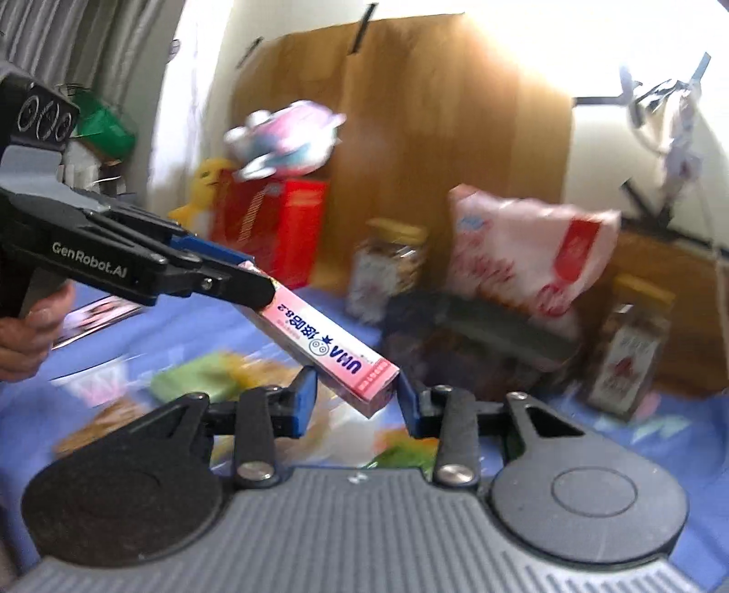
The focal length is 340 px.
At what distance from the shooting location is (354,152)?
58.0 cm

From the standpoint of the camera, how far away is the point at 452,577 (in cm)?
3.1

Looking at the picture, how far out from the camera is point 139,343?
323 millimetres

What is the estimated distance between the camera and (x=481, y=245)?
42.1 centimetres

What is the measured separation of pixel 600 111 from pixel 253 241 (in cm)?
60.3

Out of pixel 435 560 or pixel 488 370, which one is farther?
pixel 488 370

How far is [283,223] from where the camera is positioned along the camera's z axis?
534 mm

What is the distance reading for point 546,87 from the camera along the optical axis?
37.7 cm

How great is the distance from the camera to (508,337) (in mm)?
303

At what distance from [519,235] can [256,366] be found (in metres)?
0.342

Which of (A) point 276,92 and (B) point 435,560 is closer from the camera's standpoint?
(B) point 435,560

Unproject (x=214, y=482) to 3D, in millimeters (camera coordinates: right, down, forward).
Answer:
(-25, 34, 50)

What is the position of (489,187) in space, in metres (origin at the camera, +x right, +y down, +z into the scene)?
(0.201, -0.157, 0.463)

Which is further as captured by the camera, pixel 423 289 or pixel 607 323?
pixel 423 289

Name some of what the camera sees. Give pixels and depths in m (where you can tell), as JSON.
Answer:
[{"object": "blue cloth", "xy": [684, 460]}, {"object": "box", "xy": [328, 349], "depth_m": 0.147}]

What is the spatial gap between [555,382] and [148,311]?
477 mm

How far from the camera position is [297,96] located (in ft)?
2.041

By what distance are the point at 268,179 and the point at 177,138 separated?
494 millimetres
